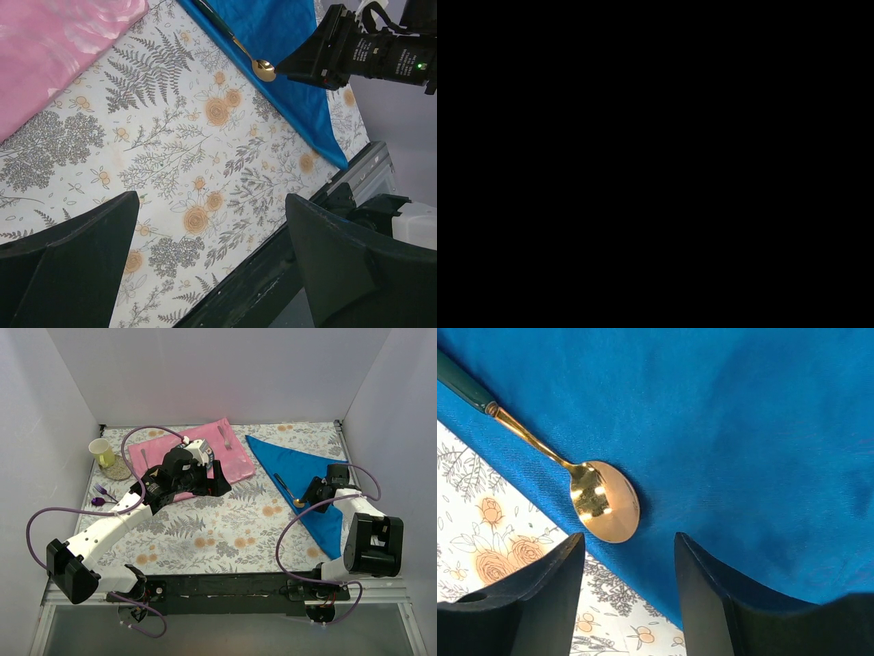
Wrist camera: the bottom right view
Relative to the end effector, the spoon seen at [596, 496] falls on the left.
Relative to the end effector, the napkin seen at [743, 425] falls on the right.
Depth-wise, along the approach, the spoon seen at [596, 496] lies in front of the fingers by 1 in.
